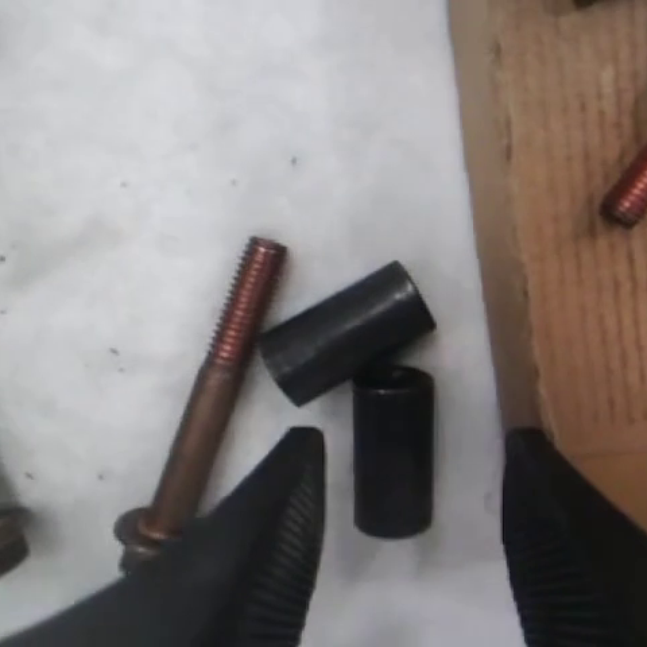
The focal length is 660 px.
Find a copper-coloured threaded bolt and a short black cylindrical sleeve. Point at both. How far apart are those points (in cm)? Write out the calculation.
Copper-coloured threaded bolt: pixel (210, 391), depth ~ 13.7 cm
Short black cylindrical sleeve: pixel (394, 452), depth ~ 14.2 cm
Offset across the image ~ 4.0 cm
Depth offset = 14.2 - 13.7 = 0.5 cm
Straight-line distance = sqrt(offset across the image**2 + depth offset**2) = sqrt(4.0**2 + 0.5**2) = 4.0 cm
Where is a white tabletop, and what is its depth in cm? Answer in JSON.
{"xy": [124, 135], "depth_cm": 13.7}
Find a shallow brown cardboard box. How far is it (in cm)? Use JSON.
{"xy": [480, 202], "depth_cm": 14.2}
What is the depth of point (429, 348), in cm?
15.5
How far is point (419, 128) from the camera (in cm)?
14.6
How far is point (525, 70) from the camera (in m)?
0.146
